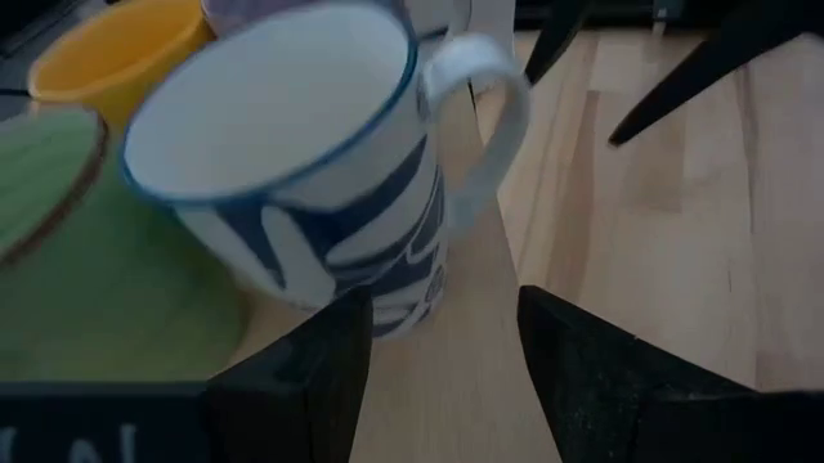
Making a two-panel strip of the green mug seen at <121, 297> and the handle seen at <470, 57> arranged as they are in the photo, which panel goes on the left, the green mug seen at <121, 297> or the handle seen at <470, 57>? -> the green mug
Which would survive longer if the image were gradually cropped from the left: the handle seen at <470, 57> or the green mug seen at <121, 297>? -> the handle
